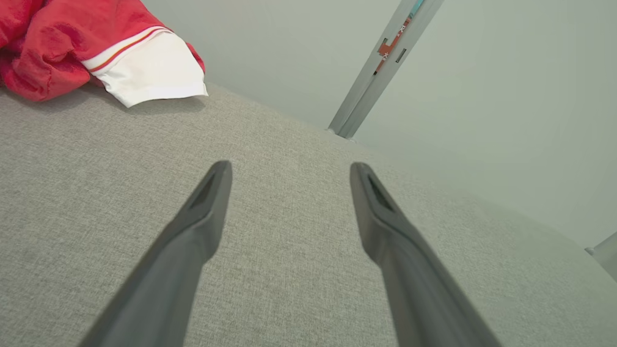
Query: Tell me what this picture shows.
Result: Two dark gripper fingers reach over a grey textured surface, with a crumpled red and white cloth item at the upper left and a pale wall with a metal strip behind.
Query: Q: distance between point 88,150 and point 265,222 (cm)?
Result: 16.7 cm.
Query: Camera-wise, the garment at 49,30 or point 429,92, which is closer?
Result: The garment at 49,30.
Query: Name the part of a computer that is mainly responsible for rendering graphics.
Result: The graphics card (GPU)
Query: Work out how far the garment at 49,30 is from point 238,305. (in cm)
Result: 27.9 cm.
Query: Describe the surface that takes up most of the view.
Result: It is a plain, grey surface with a fine, fabric-like texture.
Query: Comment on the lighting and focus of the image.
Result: The lighting is soft and even, and the gripper fingers look blurry while the surface beyond them is sharper.
